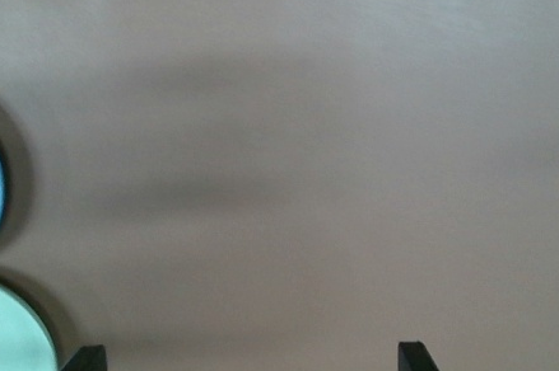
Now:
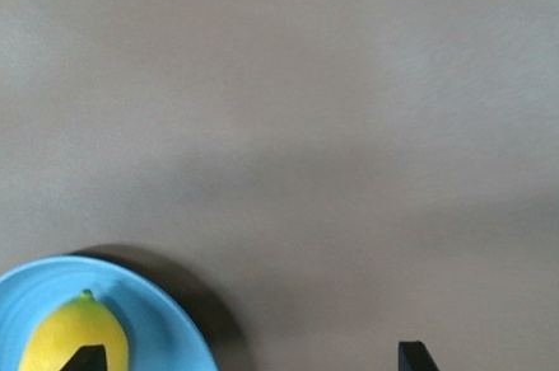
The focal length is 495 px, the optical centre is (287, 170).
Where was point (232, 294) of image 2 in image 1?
[17, 107]
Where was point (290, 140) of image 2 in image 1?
[58, 0]
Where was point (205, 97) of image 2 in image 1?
out of view
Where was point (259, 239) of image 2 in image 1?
[35, 70]
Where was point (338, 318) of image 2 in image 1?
[88, 130]
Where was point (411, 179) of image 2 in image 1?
[139, 38]
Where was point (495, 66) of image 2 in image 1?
out of view
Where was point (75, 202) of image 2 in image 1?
out of view
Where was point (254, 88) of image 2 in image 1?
out of view
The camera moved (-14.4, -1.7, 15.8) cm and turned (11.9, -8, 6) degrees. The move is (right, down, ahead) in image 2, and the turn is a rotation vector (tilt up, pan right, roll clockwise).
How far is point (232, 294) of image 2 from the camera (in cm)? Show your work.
In image 1: (17, 107)
Lens distortion: small
With the camera's turn undone = (17, 107) rotated by (-11.9, 8, -6) degrees = (101, 234)
Parallax in x = 101 - 232 = -131 px
Pixels from centre = 101 - 287 = -186 px
Depth = (focal length * move right - pixels from centre * move ahead) / parallax = (495 * (-14.4) - (-186) * 15.8) / (-131) = (-7128 - (-2938.8)) / (-131) = -4189.2 / (-131) = 32.0 cm
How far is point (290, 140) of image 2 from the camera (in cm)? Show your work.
In image 1: (58, 0)
Lens distortion: small
With the camera's turn undone = (58, 0) rotated by (-11.9, 8, -6) degrees = (135, 133)
Parallax in x = 135 - 290 = -155 px
Pixels from centre = 135 - 287 = -152 px
Depth = (focal length * move right - pixels from centre * move ahead) / parallax = (495 * (-14.4) - (-152) * 15.8) / (-155) = (-7128 - (-2401.6)) / (-155) = -4726.4 / (-155) = 30.5 cm
